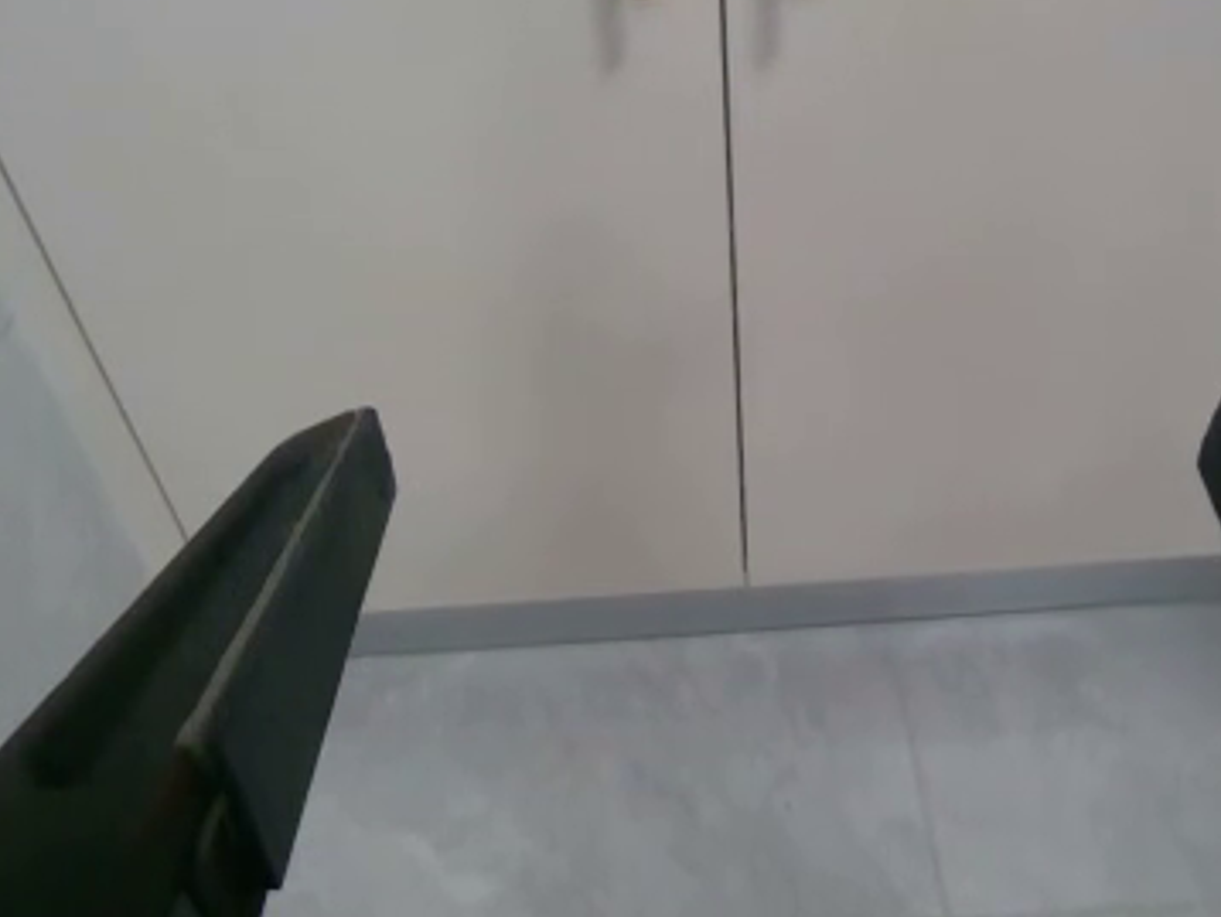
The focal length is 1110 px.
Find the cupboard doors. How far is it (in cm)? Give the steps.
Location: (486, 172)
Edges: (46, 238), (724, 212)
Size in the image = sqrt((724 - 46)^2 + (238 - 212)^2) = 678 px
Physical size: about 36.9 cm
Depth = focal length * physical size / size in the image = 1110 * 36.9 / 678 = 60.4 cm
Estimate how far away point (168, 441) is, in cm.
70.0
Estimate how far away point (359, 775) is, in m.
0.860
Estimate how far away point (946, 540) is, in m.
0.814
